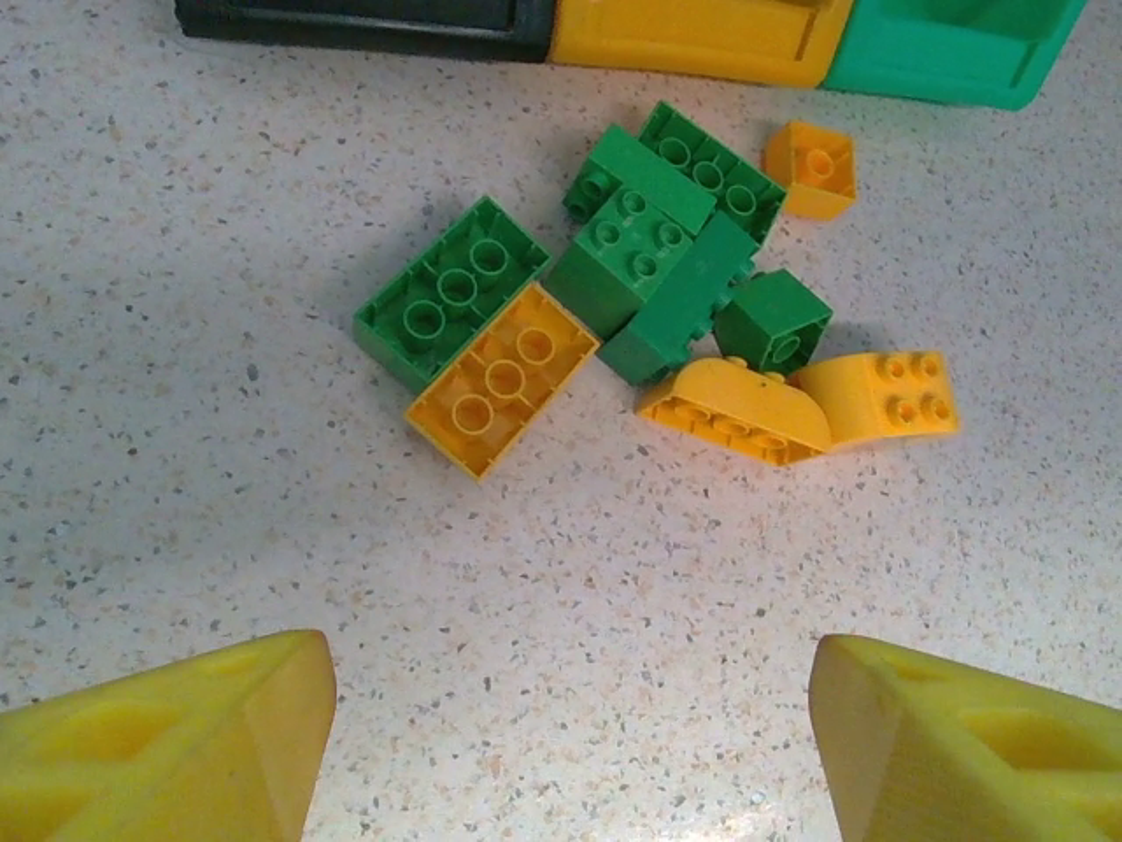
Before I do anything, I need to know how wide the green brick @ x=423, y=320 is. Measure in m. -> 0.031
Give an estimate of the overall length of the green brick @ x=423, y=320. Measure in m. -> 0.067
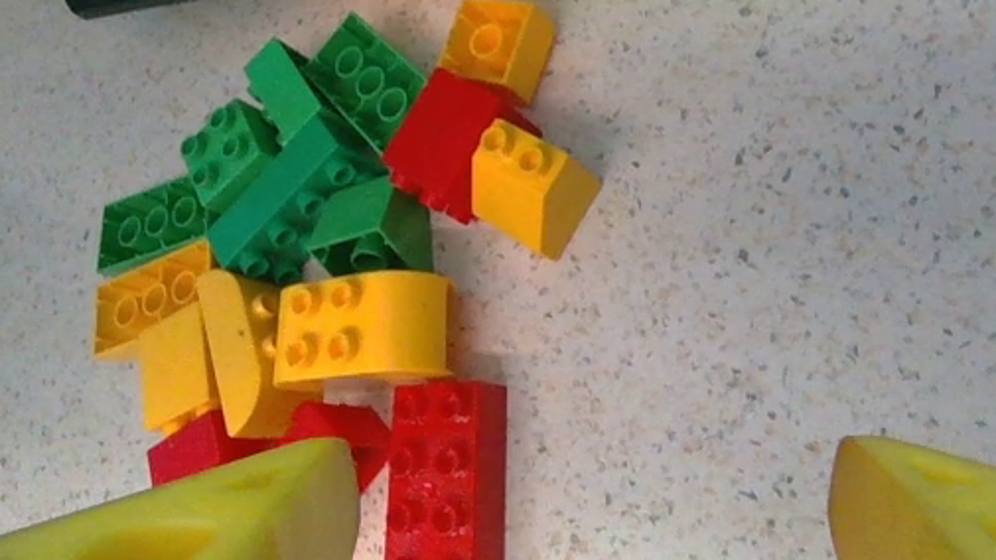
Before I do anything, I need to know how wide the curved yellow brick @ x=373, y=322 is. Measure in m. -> 0.031
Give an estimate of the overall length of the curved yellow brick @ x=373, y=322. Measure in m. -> 0.055
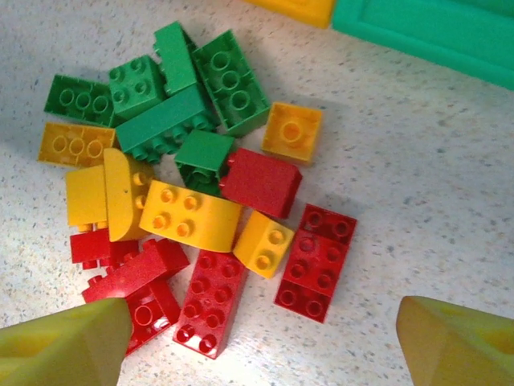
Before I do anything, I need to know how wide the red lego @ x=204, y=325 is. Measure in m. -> 0.033
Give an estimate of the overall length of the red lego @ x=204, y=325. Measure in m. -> 0.063
